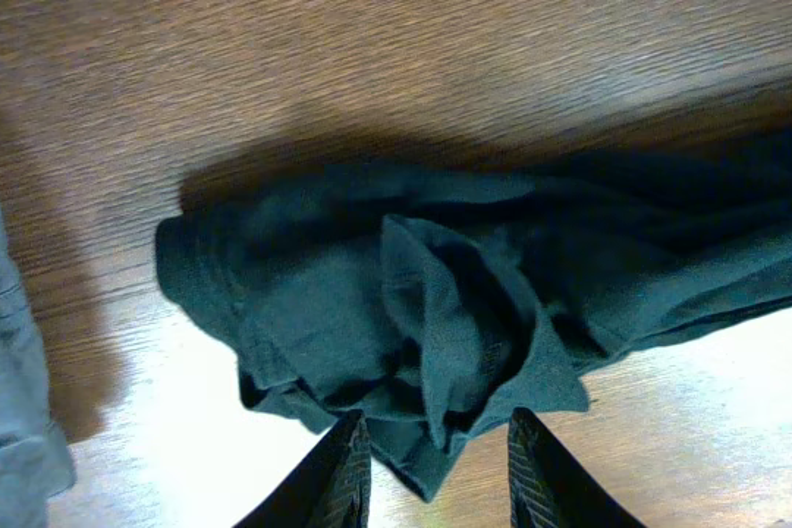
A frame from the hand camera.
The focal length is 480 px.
Please tell me the depth of the grey garment seen at (22,464) as seen from the camera. [m] Round it. -> 0.18 metres
In this wrist-cam shot, is the grey garment seen at (22,464) on the left or the right side of the fingers? -> left
vertical distance from gripper axis to the grey garment seen at (22,464) (gripper frame)? [m] Round it. -> 0.08 metres down
